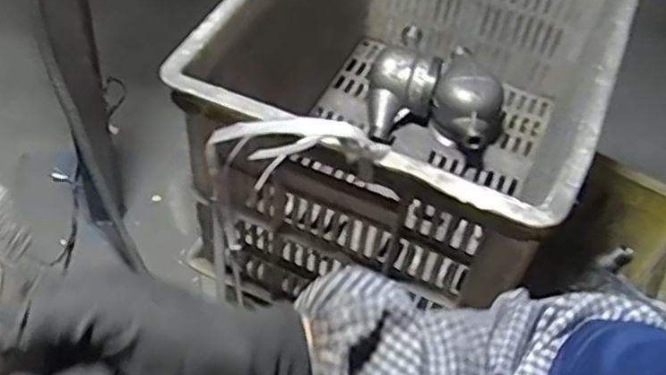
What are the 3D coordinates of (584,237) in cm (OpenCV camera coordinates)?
(34.2, 6.8, 97.4)

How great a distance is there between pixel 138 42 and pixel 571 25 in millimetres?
849

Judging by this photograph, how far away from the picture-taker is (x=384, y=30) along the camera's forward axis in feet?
3.247

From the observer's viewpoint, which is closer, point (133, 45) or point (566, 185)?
point (566, 185)

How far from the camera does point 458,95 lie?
84.3 cm

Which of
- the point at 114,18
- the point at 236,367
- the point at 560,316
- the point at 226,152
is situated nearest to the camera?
the point at 236,367

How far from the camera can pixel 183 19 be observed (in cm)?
171.4

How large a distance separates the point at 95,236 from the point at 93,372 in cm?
83.3

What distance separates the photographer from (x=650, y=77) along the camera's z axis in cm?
168.7

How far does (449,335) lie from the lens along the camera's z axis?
0.387 m

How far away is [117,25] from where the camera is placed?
134.8 cm

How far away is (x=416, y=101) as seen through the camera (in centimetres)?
87.5

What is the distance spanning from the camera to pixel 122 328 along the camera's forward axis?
31.0cm

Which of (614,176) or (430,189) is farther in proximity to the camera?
(614,176)

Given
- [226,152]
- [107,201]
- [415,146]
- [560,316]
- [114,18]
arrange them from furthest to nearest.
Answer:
[114,18] > [107,201] > [415,146] > [226,152] > [560,316]

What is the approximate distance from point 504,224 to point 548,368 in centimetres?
14.3

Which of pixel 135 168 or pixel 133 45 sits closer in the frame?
pixel 135 168

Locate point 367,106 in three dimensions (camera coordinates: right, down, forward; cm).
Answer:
(4.4, -10.4, 90.2)

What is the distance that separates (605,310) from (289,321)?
17.7 cm

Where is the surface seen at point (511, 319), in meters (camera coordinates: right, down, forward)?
(0.099, 0.074, 0.395)

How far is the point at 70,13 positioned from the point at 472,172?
517 mm

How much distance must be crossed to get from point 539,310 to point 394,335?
87 mm

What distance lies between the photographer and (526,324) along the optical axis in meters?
0.387
